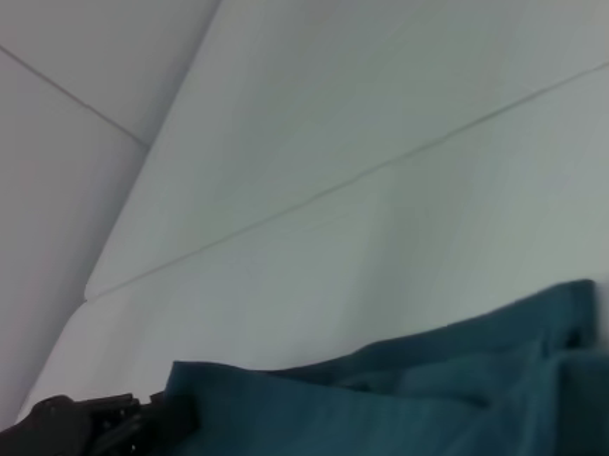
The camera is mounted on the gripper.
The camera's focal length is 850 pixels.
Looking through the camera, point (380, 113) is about 56.0 cm away.
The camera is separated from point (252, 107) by 78.2 cm.
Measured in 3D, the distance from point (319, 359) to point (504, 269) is 12.6 cm.
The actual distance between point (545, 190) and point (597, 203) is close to 3.5 cm.
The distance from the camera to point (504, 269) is 37.4 cm.
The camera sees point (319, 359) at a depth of 45.6 cm.
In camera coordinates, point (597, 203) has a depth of 34.9 cm.
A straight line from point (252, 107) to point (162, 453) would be 41.6 cm long.
